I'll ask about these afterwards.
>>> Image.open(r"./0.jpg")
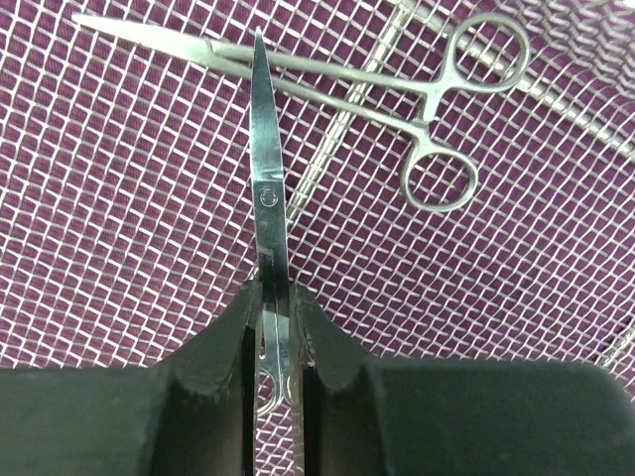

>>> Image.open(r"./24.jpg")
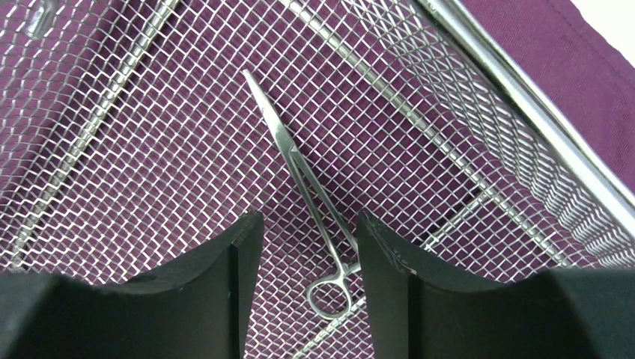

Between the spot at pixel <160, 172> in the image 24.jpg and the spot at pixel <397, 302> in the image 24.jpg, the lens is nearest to the spot at pixel <397, 302> in the image 24.jpg.
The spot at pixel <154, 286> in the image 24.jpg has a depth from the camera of 0.064m.
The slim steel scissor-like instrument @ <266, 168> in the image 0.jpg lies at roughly 0.131m from the camera.
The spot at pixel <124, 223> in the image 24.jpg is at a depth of 0.163m.
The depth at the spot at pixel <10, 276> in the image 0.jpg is 0.137m.
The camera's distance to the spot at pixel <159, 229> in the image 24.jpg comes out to 0.163m.
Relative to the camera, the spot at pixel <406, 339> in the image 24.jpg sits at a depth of 0.069m.
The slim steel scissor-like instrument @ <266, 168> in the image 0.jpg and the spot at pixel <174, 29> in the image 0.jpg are 0.047m apart.
